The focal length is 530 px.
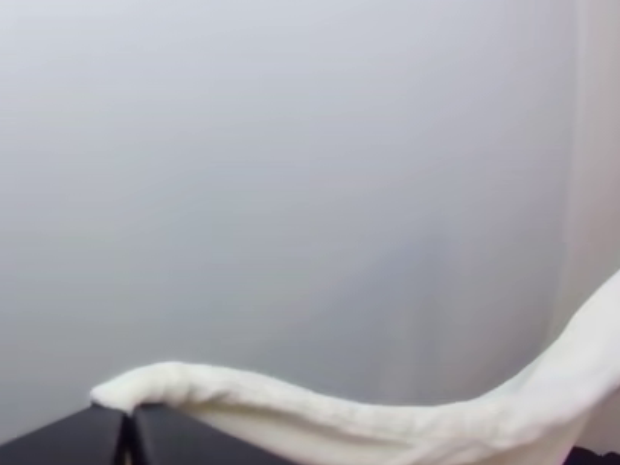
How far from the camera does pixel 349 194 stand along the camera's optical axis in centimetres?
59.1

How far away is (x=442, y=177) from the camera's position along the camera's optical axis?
2.111 feet

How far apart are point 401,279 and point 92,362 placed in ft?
1.230

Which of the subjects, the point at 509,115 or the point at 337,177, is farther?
the point at 509,115

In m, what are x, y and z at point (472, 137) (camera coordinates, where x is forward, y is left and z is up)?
(0.654, -0.217, 0.120)

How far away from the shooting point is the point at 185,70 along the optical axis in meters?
0.487

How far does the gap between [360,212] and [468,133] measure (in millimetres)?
189

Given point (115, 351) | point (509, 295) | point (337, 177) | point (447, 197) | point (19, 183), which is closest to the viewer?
point (19, 183)

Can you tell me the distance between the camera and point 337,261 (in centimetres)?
60.1

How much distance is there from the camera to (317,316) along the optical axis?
60.2 cm

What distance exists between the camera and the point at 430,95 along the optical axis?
0.615 meters

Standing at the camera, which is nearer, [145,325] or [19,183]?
[19,183]

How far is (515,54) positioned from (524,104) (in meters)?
0.068

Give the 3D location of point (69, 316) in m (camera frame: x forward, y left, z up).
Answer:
(0.482, 0.239, -0.084)

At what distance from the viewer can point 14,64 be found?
41.7cm

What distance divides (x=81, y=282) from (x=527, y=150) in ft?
1.993

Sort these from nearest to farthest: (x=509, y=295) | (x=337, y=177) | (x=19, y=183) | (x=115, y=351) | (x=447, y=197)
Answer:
1. (x=19, y=183)
2. (x=115, y=351)
3. (x=337, y=177)
4. (x=447, y=197)
5. (x=509, y=295)

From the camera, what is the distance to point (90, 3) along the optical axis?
437 millimetres

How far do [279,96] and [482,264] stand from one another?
1.180 ft

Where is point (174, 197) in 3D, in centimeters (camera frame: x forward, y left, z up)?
(50.5, 13.2, 3.5)

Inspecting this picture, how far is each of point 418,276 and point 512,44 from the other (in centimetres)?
34.4

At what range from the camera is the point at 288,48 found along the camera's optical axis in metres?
0.527

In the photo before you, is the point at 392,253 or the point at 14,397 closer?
the point at 14,397
